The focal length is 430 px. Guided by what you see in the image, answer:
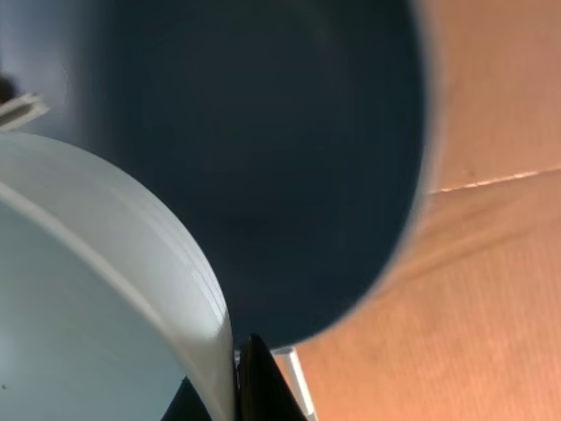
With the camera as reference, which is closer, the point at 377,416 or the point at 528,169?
the point at 528,169

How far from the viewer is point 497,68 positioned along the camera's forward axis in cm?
35.9

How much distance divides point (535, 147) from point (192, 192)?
29.2 cm

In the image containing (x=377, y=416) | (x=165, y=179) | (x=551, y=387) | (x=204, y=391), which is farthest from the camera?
(x=377, y=416)

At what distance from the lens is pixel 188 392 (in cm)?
6.9

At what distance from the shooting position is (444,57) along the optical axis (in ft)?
1.19

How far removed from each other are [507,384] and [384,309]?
14.1cm

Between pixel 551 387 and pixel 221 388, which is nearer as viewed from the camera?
pixel 221 388

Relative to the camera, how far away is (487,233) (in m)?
0.42

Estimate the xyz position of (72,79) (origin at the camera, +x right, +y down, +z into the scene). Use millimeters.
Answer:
(-109, -69, 216)

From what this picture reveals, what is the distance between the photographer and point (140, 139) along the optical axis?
239mm

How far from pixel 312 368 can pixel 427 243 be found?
214 mm

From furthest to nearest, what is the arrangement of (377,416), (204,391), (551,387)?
1. (377,416)
2. (551,387)
3. (204,391)

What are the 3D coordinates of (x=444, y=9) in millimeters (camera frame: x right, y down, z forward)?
(124, -154, 349)

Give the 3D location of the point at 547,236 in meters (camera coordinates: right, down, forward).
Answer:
(0.230, 0.023, 0.408)

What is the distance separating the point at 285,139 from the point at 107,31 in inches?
4.36

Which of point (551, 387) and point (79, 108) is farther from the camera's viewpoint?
point (551, 387)

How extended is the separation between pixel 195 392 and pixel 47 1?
206 mm

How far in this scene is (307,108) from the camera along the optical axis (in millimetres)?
227

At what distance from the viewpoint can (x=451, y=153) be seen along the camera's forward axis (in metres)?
0.40

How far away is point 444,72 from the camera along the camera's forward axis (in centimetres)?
36.8

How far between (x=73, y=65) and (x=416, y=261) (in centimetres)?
36.1

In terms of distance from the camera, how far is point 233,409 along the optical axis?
0.218ft
